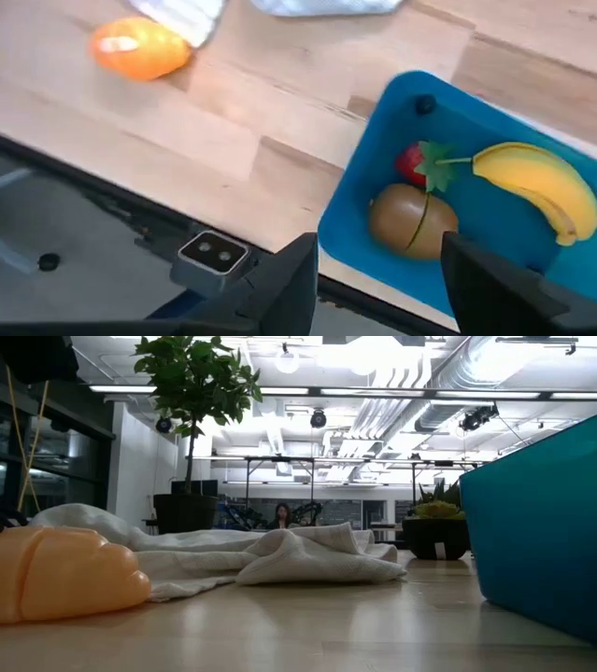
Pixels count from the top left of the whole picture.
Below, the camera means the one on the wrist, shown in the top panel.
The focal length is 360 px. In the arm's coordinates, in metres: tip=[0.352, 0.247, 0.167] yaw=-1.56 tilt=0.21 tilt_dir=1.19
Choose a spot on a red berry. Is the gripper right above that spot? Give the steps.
Red berry: at (413, 162)
Spot straight below the gripper: (408, 155)
Gap right in the image ≈ 0.004 m
Gap up in the image ≈ -0.006 m
Image right, in the arm's axes = (cos(yaw), sin(yaw)) = (cos(-1.56), sin(-1.56)) = (0.011, -1.000)
Image up, in the arm's axes = (-sin(yaw), cos(yaw)) = (1.000, 0.011)
Move = gap right · image right + gap up · image up = 0.004 · (0.011, -1.000) + (-0.006) · (1.000, 0.011) = (-0.006, -0.004) m
New position = tip + move = (0.352, 0.247) + (-0.006, -0.004) = (0.346, 0.243) m
Length of the move = √((-0.006)² + (-0.004)²) = 0.007 m
Lined up (within 0.02 m)? 0.007 < 0.02, so yes
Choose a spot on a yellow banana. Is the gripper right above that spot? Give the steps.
Yellow banana: at (537, 184)
Spot straight below the gripper: (408, 155)
Gap right in the image ≈ 0.086 m
Gap up in the image ≈ -0.016 m
Image right, in the arm's axes = (cos(yaw), sin(yaw)) = (cos(-1.56), sin(-1.56)) = (0.011, -1.000)
Image up, in the arm's axes = (-sin(yaw), cos(yaw)) = (1.000, 0.011)
Move = gap right · image right + gap up · image up = 0.086 · (0.011, -1.000) + (-0.016) · (1.000, 0.011) = (-0.015, -0.086) m
New position = tip + move = (0.352, 0.247) + (-0.015, -0.086) = (0.337, 0.161) m
Length of the move = √((-0.015)² + (-0.086)²) = 0.087 m
Lined up (within 0.02 m)? 0.087 ≥ 0.02, so no
